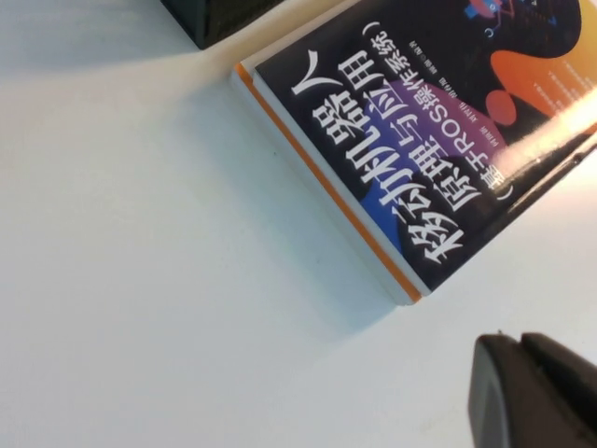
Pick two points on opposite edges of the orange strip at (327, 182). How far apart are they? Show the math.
True size: about 18.9 cm
Edge pixels: (236, 66), (418, 299)
Size in the image = sqrt((418 - 236)^2 + (299 - 66)^2) = 296 px
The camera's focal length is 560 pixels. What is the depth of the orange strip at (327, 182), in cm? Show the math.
Depth = focal length * true size / size in the image = 560 * 18.9 / 296 = 35.8 cm
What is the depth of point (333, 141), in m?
0.350
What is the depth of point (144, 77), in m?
0.382
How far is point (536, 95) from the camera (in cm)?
38.2
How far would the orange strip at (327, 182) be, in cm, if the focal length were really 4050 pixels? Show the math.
Depth = focal length * true size / size in the image = 4050 * 18.9 / 296 = 258.6 cm
